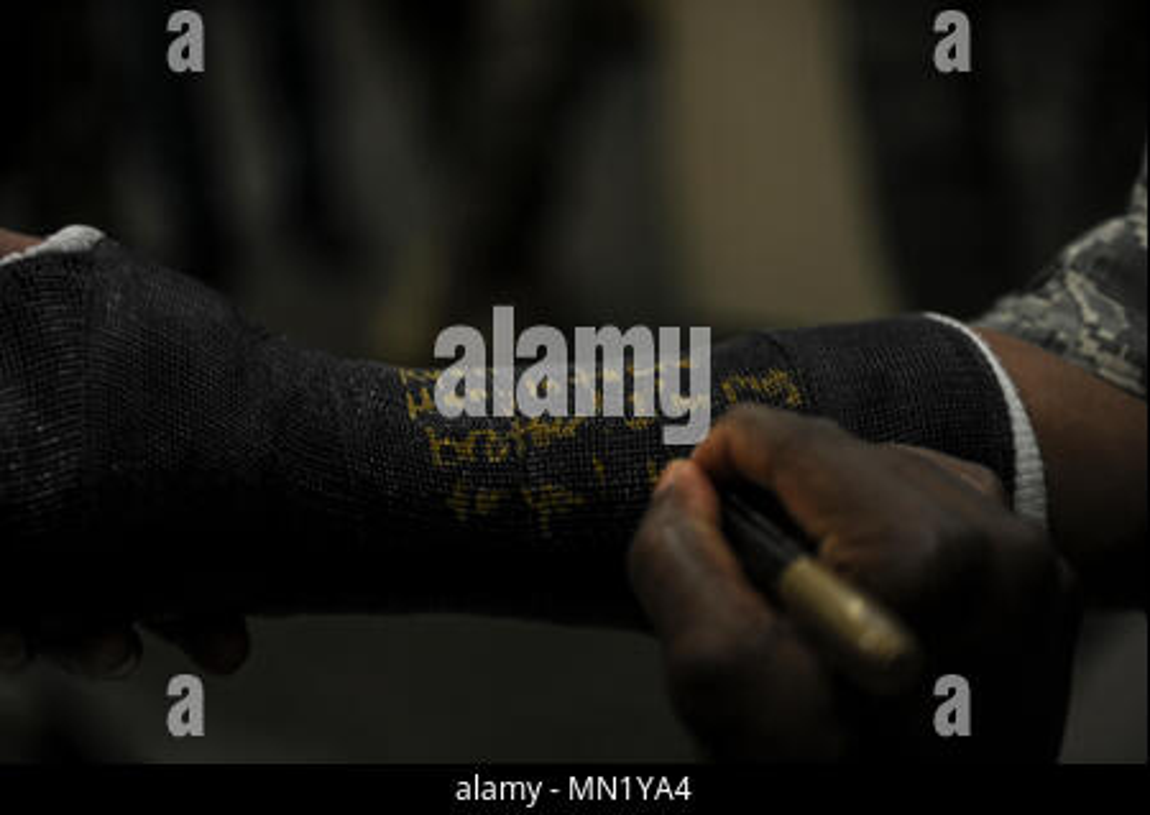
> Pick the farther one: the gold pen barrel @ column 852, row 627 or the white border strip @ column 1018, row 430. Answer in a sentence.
Looking at the gold pen barrel @ column 852, row 627 and the white border strip @ column 1018, row 430, the one further back is the white border strip.
